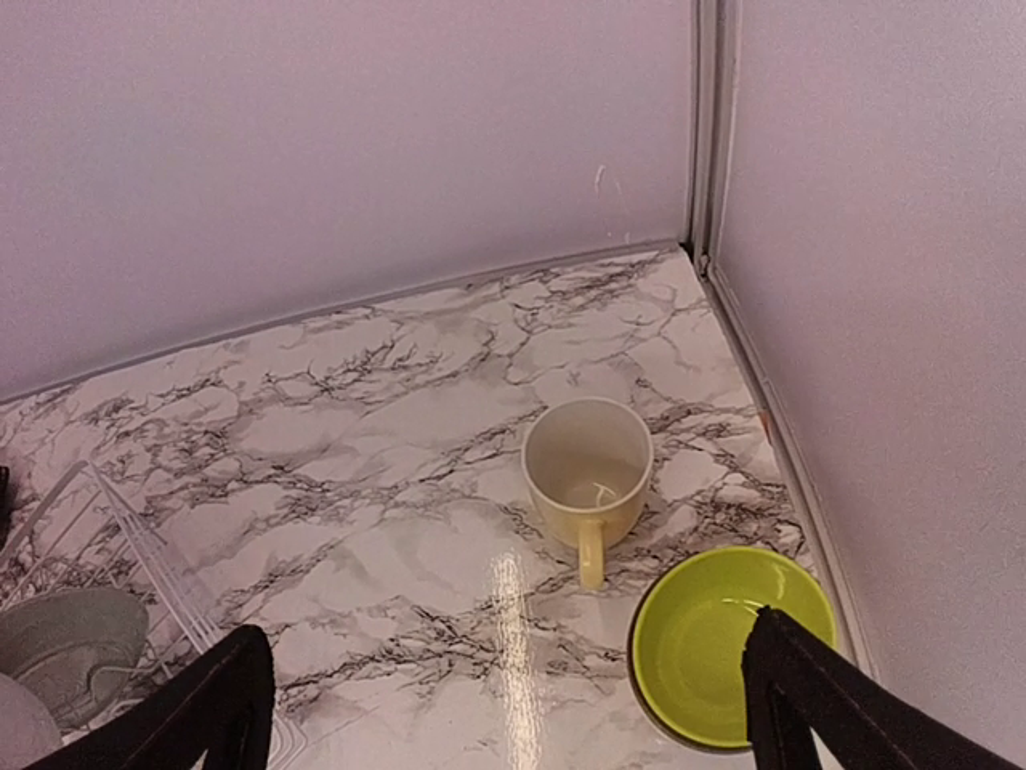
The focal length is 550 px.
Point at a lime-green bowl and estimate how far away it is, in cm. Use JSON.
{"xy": [693, 624], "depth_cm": 28.8}
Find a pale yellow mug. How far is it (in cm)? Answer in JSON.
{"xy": [585, 456], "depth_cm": 37.9}
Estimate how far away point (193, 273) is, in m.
0.558
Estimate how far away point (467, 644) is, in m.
0.363
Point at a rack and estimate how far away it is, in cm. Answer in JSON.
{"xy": [84, 538], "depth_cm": 47.0}
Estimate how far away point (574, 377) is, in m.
0.488
